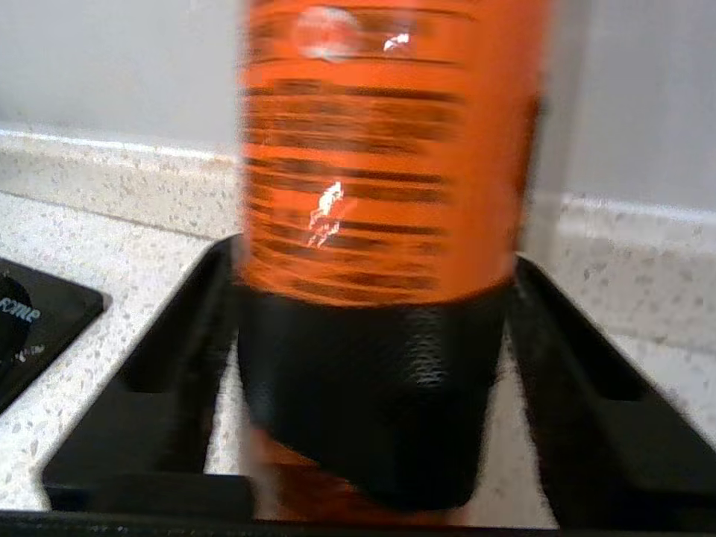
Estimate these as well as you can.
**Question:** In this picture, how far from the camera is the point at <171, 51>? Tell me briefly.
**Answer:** Around 207 mm.

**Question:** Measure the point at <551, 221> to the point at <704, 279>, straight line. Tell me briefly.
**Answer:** Roughly 48 mm.

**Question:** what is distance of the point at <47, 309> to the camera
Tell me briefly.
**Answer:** About 225 mm.

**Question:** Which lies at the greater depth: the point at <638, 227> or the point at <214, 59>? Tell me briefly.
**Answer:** The point at <214, 59>, I'd say.

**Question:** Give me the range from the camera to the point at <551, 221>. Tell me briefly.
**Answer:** Estimated at 172 mm.

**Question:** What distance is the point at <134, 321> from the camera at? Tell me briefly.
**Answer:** About 220 mm from the camera.

